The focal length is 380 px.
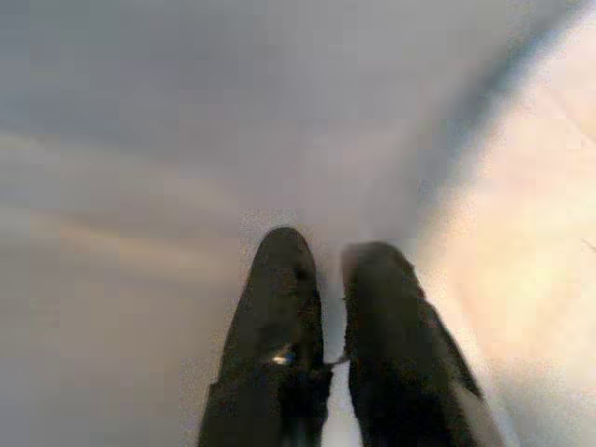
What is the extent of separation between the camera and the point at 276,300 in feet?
0.222

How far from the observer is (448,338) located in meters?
0.066

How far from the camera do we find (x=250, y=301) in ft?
0.223

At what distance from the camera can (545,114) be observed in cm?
19.1
